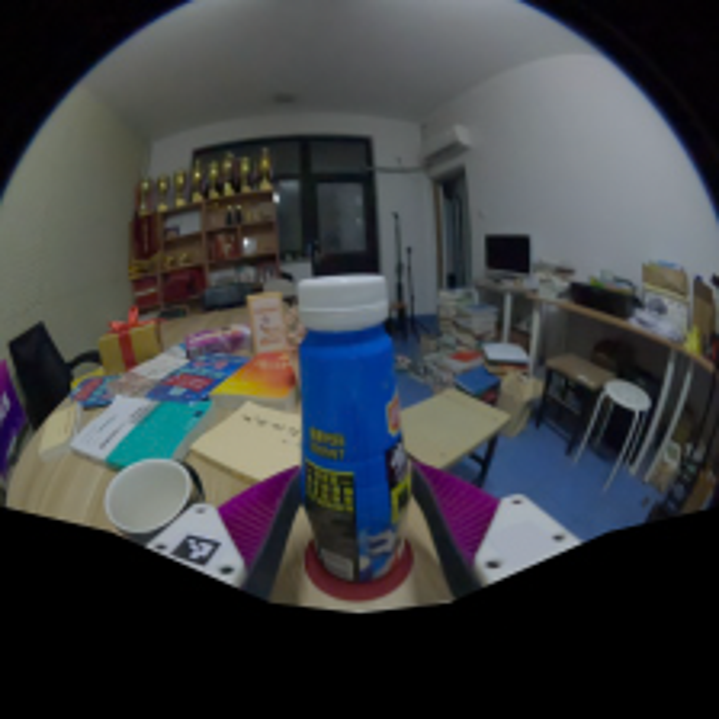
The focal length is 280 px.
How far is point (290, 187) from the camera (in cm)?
283.0
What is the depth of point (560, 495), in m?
0.974
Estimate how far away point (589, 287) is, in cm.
119.7
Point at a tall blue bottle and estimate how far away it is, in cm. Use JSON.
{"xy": [354, 467], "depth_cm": 11.0}
